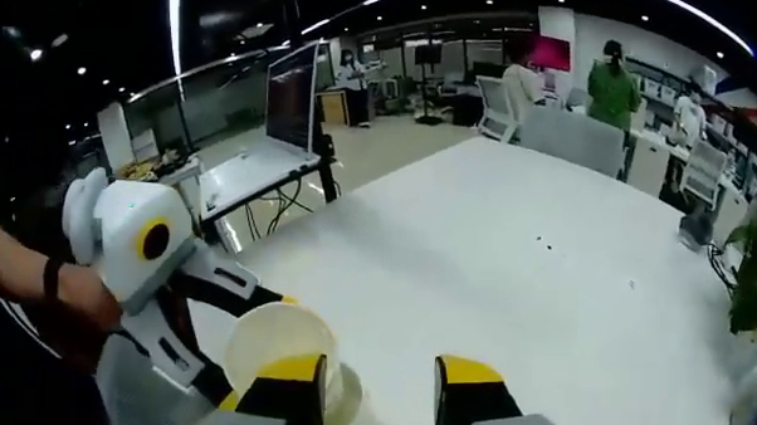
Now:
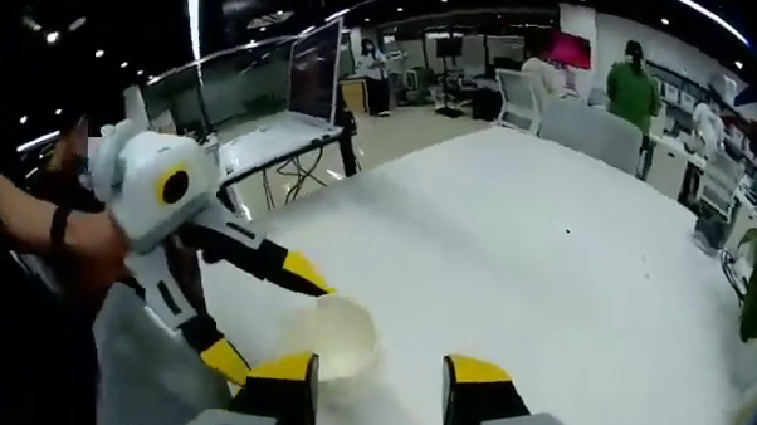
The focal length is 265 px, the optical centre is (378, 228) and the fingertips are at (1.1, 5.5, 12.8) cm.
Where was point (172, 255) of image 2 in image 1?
[166, 304]
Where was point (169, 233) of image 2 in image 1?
[157, 287]
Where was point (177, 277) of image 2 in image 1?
[175, 326]
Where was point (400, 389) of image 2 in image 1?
[387, 421]
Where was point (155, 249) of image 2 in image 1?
[146, 305]
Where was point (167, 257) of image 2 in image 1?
[162, 309]
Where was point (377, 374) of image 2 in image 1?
[364, 411]
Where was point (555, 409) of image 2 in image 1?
[546, 410]
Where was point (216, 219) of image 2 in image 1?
[204, 267]
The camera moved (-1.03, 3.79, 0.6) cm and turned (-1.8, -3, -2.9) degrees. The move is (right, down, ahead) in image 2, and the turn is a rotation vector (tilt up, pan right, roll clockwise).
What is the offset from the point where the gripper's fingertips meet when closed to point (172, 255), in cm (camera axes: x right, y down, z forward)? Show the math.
Match in image 1: (166, 304)
Lens distortion: too large to triangulate
Depth ≈ 15.8 cm
Right of the camera ≈ -15.8 cm
Down from the camera ≈ 2.1 cm
Offset = (right, down, depth) − fingertips = (-15.8, 2.1, 15.8) − (1.1, 5.5, 12.8) = (-16.9, -3.4, 3.0) cm
Would closing now pinch that exact spot? no
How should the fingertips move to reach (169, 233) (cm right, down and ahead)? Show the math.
Match in image 1: (157, 287)
Lens distortion: too large to triangulate
Depth ≈ 14.7 cm
Right of the camera ≈ -15.1 cm
Down from the camera ≈ 0.3 cm
Offset = (right, down, depth) − fingertips = (-15.1, 0.3, 14.7) − (1.1, 5.5, 12.8) = (-16.2, -5.2, 1.9) cm
Would closing now pinch that exact spot? no
